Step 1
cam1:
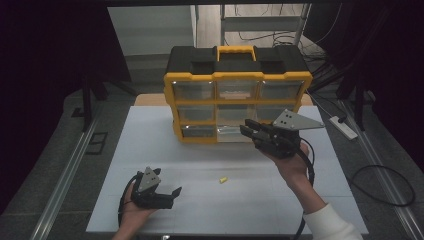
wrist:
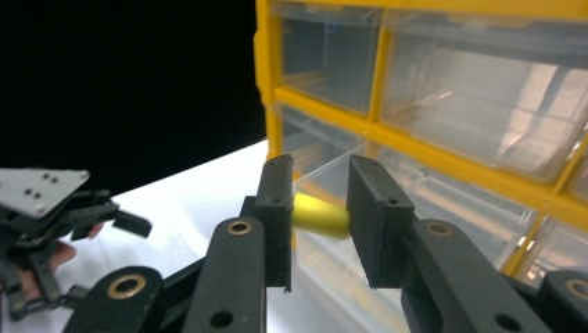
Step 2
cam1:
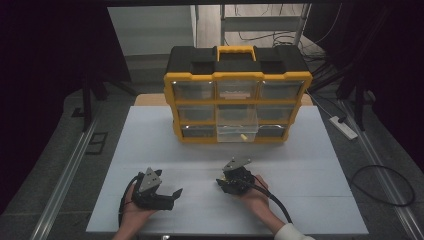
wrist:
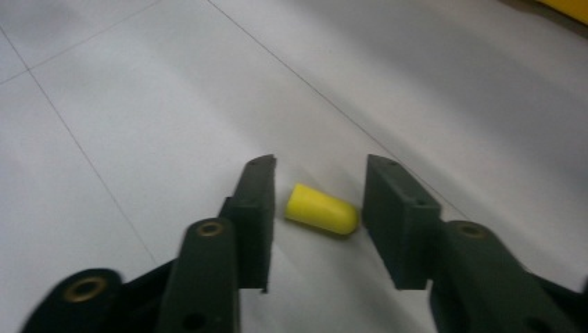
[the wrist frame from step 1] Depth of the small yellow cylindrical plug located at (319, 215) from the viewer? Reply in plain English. From the lens, the small yellow cylindrical plug located at (319, 215) is about 88 mm away.
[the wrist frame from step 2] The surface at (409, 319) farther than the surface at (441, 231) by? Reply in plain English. The extra depth of the surface at (409, 319) over the surface at (441, 231) is 30 mm.
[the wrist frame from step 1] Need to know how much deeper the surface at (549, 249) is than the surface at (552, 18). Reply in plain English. Along the optical axis, the surface at (549, 249) is offset behind the surface at (552, 18) by 42 mm.
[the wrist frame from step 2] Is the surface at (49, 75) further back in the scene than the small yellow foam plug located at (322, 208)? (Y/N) Y
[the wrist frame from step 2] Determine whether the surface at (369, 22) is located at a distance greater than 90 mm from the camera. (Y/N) Y
